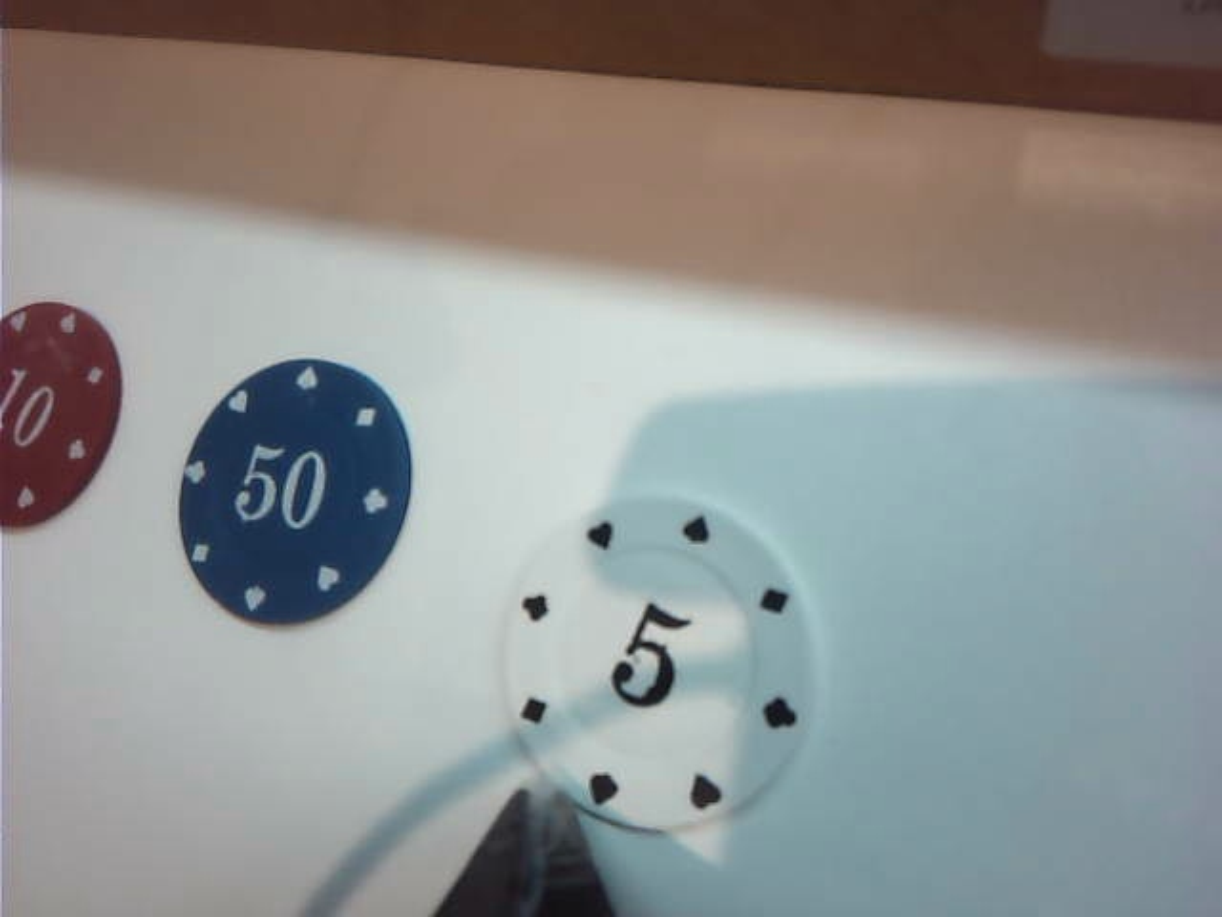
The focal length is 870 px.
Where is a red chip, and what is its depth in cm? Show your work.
Position in the image: (62, 386)
Edge pixels: (61, 304), (61, 509)
Size in pixels = 509 - 304 = 205 px
True size ≈ 3.6 cm
Depth = focal length * true size / size in pixels = 870 * 3.6 / 205 = 15.3 cm
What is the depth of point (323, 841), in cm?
11.8
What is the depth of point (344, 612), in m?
0.123
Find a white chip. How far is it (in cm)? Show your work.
Position in the image: (659, 702)
Edge pixels: (659, 499), (659, 828)
Size in pixels = 828 - 499 = 329 px
True size ≈ 3.9 cm
Depth = focal length * true size / size in pixels = 870 * 3.9 / 329 = 10.3 cm
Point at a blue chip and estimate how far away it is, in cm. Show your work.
Position in the image: (294, 491)
Edge pixels: (252, 619), (337, 365)
Size in pixels = sqrt((337 - 252)^2 + (619 - 365)^2) = 268 px
True size ≈ 3.9 cm
Depth = focal length * true size / size in pixels = 870 * 3.9 / 268 = 12.7 cm
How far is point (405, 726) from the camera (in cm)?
11.6
